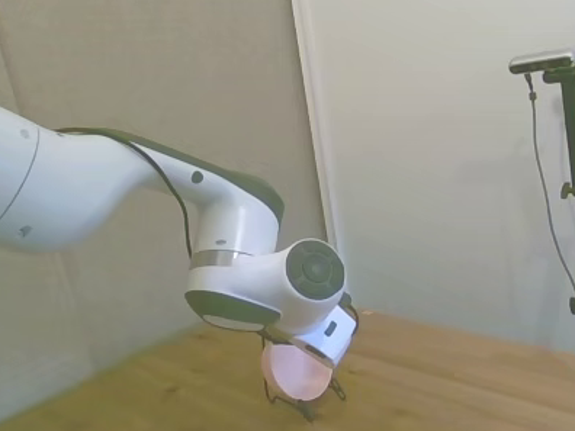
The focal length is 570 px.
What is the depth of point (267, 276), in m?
0.613
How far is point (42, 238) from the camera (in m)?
0.475
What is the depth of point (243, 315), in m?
0.626
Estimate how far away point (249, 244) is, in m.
0.644
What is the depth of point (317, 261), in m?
0.622
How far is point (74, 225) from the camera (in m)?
0.487
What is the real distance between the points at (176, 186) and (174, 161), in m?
0.032
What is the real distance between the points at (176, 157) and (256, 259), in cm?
13.7
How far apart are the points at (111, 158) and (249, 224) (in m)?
0.173
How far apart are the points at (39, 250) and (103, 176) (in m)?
0.082
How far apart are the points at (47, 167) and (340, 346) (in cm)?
41.9
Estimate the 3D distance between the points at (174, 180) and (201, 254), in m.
0.088
